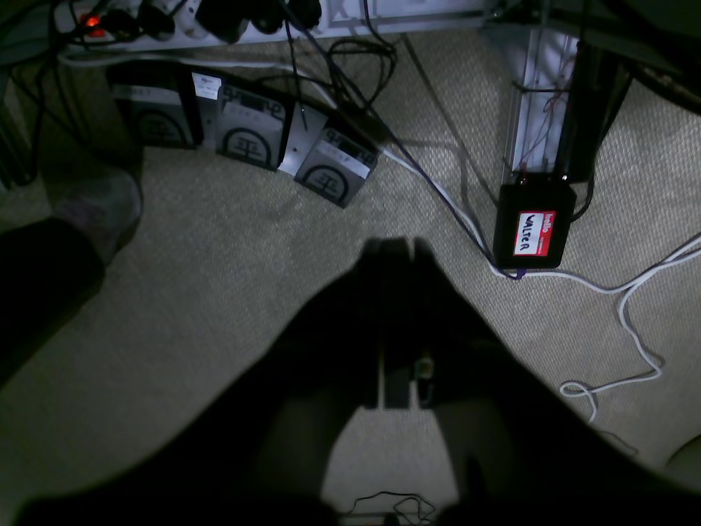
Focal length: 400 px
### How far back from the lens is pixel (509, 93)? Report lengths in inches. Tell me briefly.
It's about 21 inches away.

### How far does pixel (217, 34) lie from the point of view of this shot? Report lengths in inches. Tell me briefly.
Its depth is about 17 inches.

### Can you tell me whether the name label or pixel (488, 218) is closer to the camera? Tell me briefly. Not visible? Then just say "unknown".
That's the name label.

